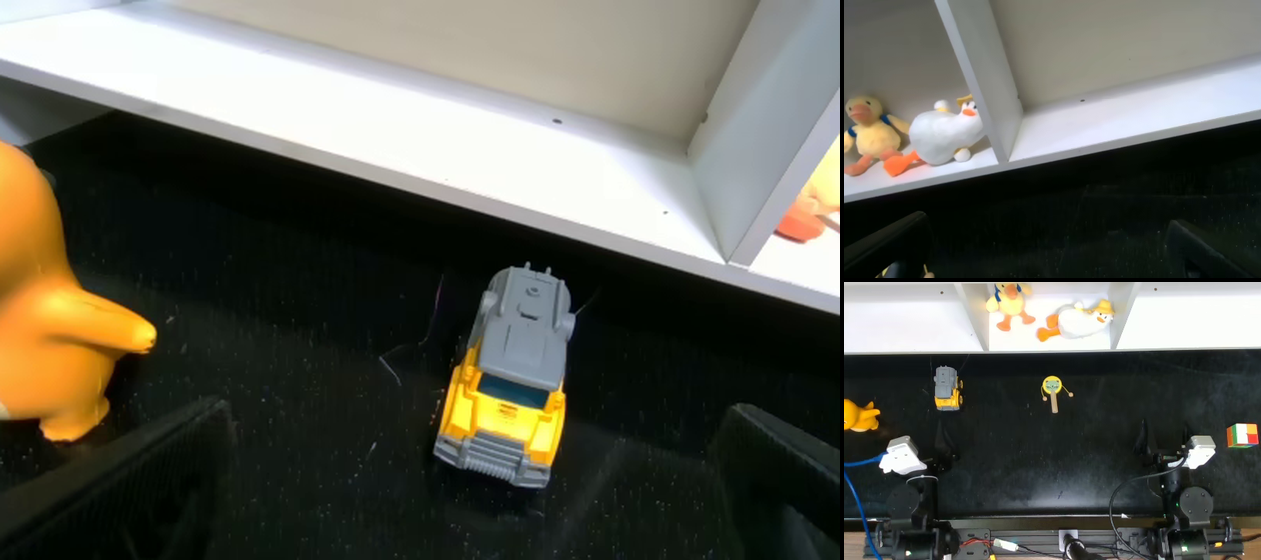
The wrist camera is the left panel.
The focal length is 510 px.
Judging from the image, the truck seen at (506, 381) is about 11.0 centimeters long.
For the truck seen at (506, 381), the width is 5.1 centimeters.
